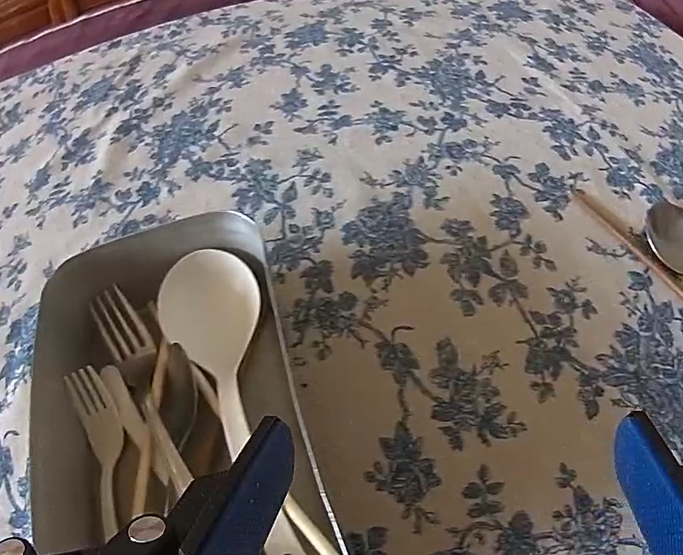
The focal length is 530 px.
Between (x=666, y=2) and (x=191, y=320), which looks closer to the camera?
(x=191, y=320)

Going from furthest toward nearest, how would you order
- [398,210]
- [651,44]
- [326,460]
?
[651,44] > [398,210] > [326,460]

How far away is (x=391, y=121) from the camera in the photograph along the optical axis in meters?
0.382

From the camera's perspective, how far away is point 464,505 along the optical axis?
0.205m

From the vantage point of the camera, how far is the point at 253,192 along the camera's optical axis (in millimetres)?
350

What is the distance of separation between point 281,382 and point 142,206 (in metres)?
0.183

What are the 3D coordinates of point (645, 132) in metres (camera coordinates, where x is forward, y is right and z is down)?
(0.358, 0.238, -0.119)

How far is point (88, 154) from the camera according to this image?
0.412 m

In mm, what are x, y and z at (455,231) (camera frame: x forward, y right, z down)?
(307, 67, -27)

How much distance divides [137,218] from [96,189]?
0.057 metres

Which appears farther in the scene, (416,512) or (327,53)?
(327,53)

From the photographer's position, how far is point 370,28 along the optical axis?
50.4 cm

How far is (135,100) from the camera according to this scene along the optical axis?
46.3 cm

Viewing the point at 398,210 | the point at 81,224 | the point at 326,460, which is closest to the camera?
the point at 326,460

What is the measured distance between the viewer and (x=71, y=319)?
255 millimetres

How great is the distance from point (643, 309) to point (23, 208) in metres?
0.457

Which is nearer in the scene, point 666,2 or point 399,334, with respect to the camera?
point 399,334

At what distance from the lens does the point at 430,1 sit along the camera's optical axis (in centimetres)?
55.2

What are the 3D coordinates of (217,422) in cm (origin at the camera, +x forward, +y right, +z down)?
(23.5, -6.0, 6.6)

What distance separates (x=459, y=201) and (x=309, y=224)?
0.095 m

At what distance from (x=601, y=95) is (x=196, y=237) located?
35.1 centimetres

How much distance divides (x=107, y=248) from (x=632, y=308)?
285 mm

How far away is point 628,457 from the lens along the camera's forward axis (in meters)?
0.097
